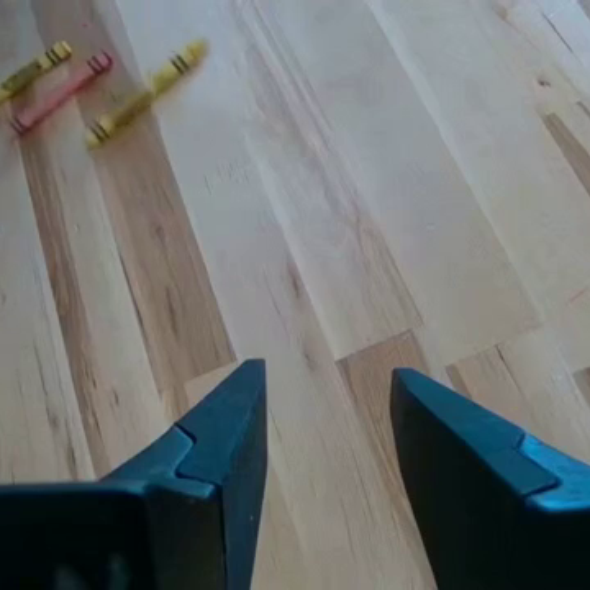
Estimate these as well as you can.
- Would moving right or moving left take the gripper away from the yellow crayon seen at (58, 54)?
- Right.
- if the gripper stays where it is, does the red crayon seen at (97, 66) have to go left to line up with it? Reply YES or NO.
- NO.
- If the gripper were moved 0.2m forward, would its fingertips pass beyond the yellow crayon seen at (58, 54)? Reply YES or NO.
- NO.
